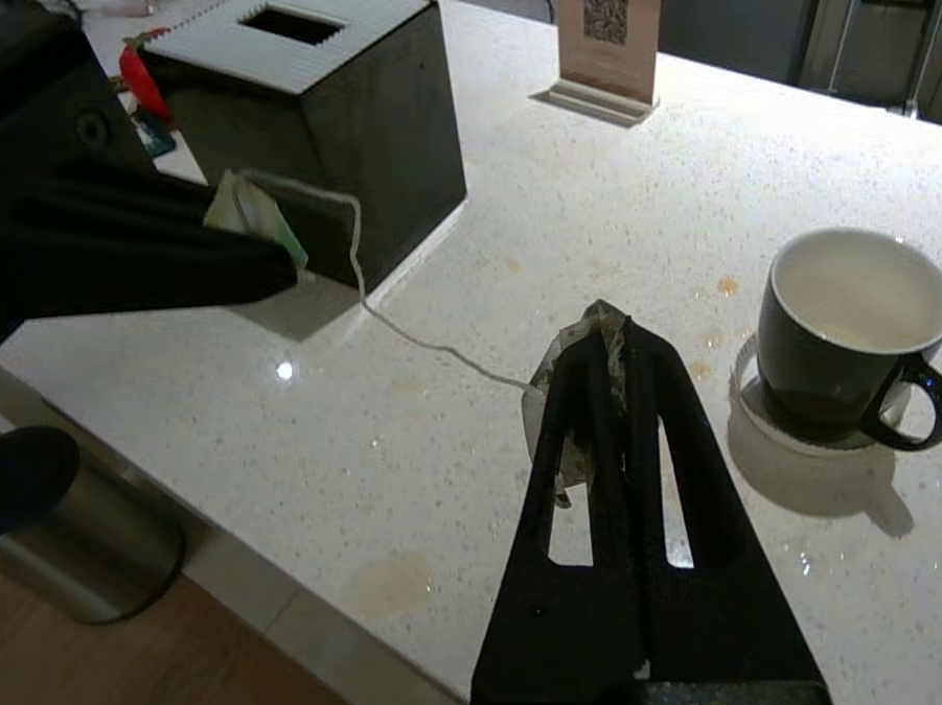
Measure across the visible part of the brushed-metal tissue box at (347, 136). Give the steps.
Actual span ≈ 18.5 cm
Edge pixels: (197, 159), (455, 120)
Span in pixels = sqrt((455 - 197)^2 + (159 - 120)^2) = 261 px
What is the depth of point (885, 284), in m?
0.351
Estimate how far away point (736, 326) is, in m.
0.451
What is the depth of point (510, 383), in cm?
42.8
